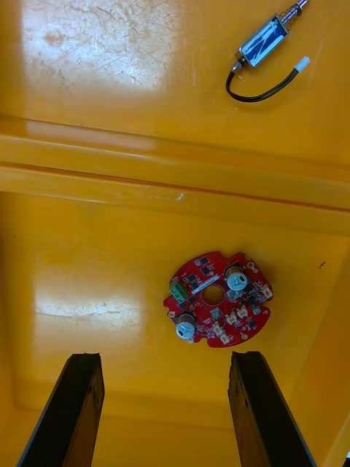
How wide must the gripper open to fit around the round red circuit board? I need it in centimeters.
9.1

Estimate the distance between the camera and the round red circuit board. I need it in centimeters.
25.1

